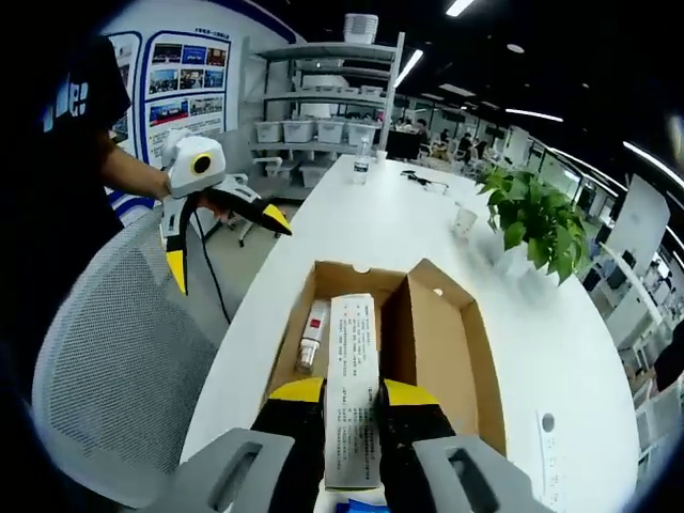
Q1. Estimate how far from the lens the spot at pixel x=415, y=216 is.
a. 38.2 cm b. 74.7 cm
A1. b

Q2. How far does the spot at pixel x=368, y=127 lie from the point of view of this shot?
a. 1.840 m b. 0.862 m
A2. a

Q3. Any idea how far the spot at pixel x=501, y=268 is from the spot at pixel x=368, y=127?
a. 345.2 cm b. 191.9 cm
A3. b

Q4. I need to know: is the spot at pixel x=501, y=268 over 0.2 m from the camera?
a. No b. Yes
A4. b

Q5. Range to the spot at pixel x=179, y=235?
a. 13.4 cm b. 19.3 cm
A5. b

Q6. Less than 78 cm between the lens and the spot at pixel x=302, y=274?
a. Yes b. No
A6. a

